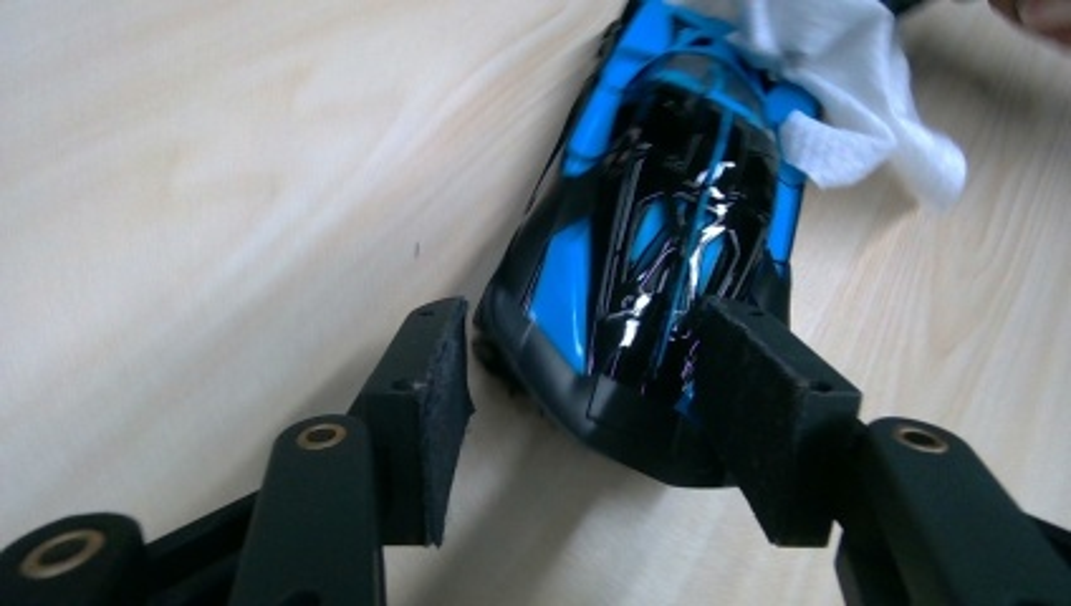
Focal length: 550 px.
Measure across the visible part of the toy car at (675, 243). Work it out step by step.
True size ≈ 5.3 cm
Edges: (542, 183), (786, 293)
Size in the image = sqrt((786 - 542)^2 + (293 - 183)^2) = 268 px
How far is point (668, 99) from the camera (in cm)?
11.7
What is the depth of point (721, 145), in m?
0.107
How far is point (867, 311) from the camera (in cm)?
16.7
